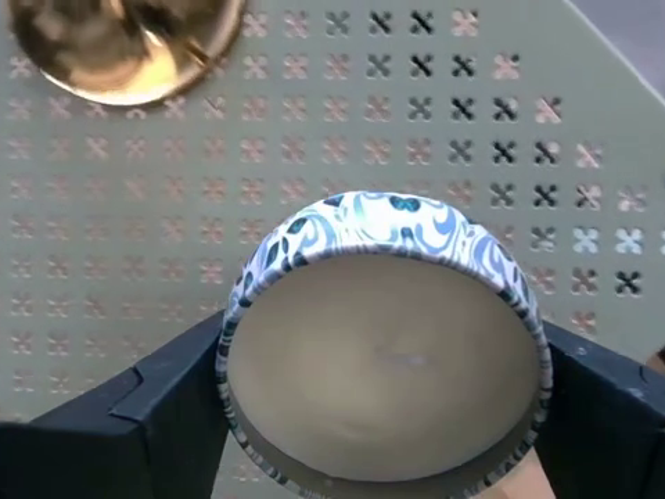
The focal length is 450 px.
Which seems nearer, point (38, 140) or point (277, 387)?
point (277, 387)

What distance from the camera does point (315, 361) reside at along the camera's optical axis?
0.08 m

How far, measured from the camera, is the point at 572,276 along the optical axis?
0.12 metres

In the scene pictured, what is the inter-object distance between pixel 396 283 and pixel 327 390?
25 mm

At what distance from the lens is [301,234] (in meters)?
0.07

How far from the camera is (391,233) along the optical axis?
0.07m

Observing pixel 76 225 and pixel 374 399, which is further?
pixel 76 225

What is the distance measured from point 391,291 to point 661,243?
0.09 metres

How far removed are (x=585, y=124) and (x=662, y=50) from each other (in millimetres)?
1223

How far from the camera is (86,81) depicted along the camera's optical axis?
0.12 m

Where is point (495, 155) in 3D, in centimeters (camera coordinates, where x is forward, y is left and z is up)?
(12.0, -4.4, 2.5)

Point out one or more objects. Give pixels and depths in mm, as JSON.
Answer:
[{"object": "round patterned cup", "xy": [387, 344], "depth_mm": 81}]

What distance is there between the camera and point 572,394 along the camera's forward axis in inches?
3.05

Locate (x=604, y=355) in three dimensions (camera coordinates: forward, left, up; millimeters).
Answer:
(81, -50, -19)

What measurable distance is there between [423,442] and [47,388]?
4.37 inches

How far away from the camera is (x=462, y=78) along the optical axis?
120 millimetres

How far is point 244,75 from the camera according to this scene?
0.408ft
